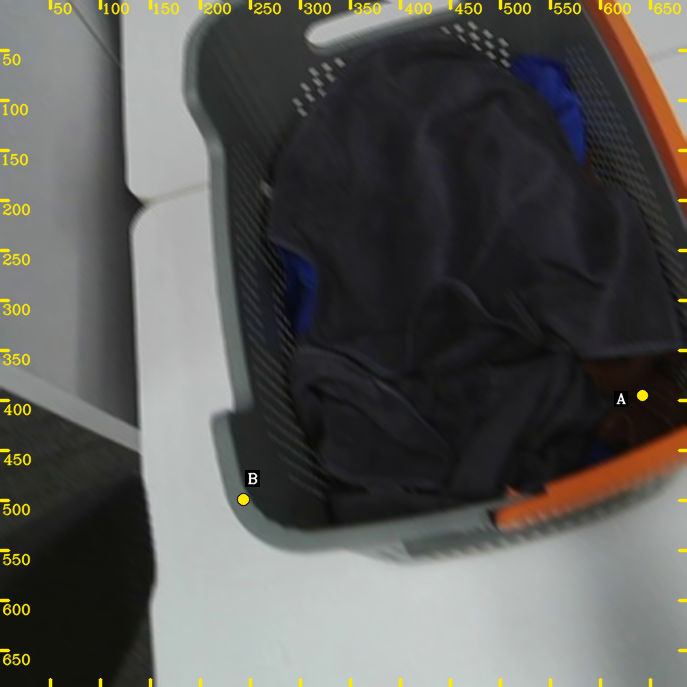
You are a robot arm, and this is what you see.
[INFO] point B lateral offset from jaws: Left 9 cm.
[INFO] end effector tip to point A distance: 36 cm.
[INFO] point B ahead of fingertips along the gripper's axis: 19 cm.
